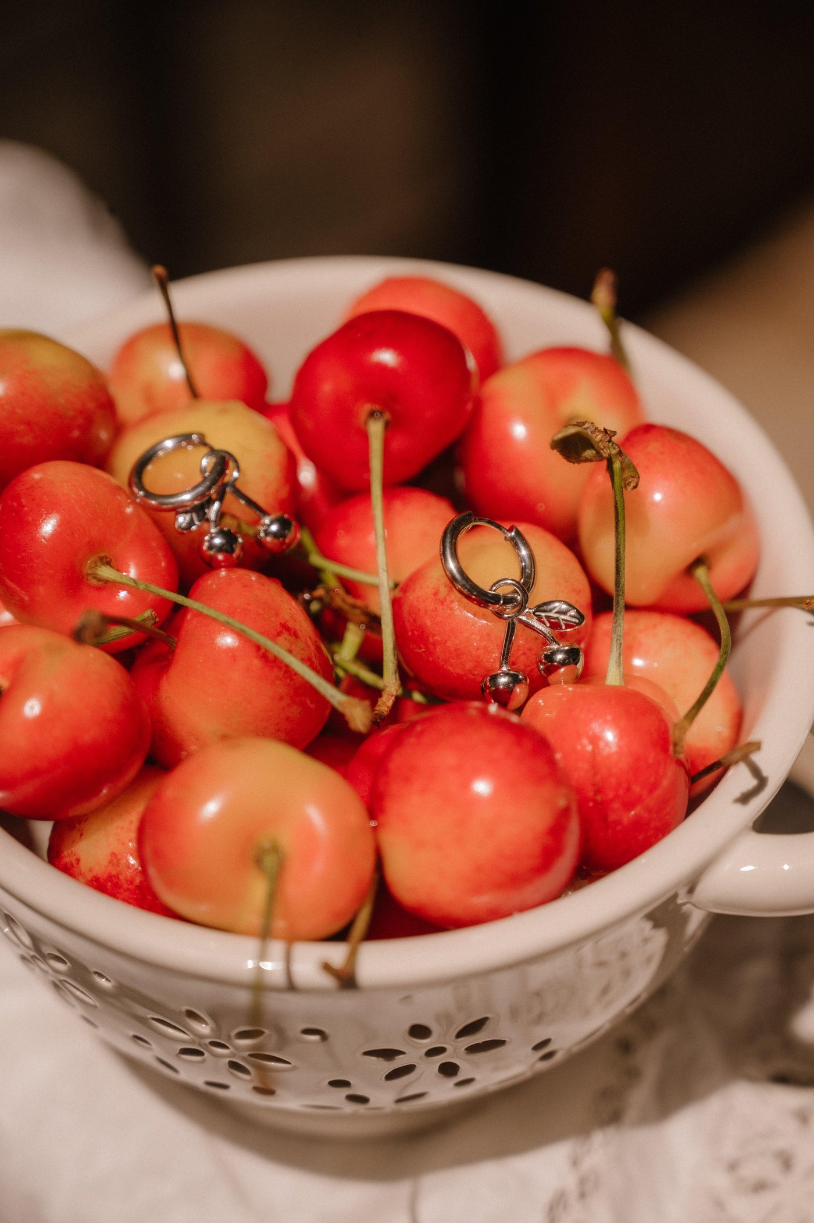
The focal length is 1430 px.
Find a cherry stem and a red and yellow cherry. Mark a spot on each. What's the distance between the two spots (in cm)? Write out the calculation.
Cherry stem: pixel (381, 561), depth: about 16.5 cm
Red and yellow cherry: pixel (247, 822), depth: about 14.4 cm
Offset in the image plane: about 3.0 cm
Depth offset = 16.5 - 14.4 = 2.1 cm
Total distance = sqrt(offset in the image plane^2 + depth offset^2) = sqrt(3.0^2 + 2.1^2) = 3.7 cm
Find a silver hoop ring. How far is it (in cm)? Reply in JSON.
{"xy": [471, 586], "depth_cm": 16.2}
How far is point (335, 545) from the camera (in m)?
0.184
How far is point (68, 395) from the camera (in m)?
0.177
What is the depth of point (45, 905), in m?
0.145
